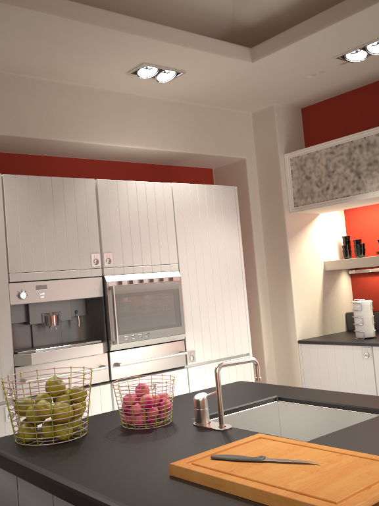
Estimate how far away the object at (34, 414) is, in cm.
215.7
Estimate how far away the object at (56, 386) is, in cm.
219.0
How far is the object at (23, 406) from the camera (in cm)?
220.3
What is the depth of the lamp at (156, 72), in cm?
397.9
